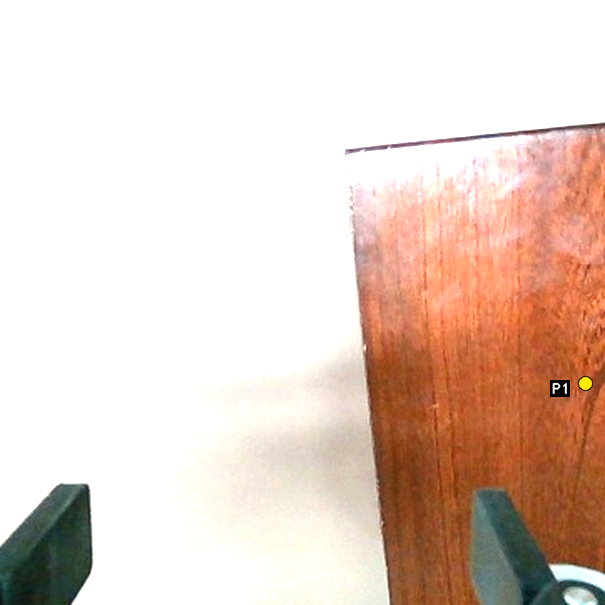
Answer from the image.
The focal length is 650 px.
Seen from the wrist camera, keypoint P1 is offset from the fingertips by 6.3 inches right.
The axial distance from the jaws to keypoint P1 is 8.0 inches.
